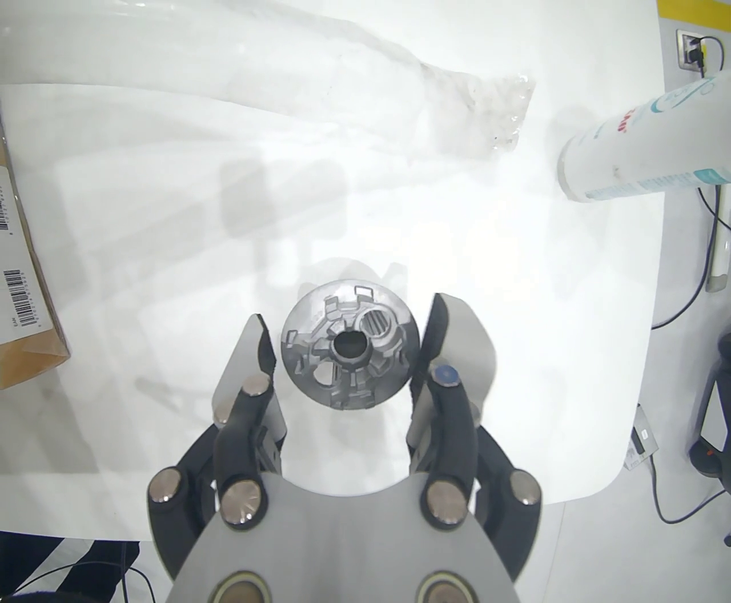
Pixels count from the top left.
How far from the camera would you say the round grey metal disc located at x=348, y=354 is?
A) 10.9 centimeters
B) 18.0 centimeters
A)
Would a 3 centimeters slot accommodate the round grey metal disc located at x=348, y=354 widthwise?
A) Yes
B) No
B)
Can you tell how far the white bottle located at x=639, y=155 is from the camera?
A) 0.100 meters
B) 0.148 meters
A)
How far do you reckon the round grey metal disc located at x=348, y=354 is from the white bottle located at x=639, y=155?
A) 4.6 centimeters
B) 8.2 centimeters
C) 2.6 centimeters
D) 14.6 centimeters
D)
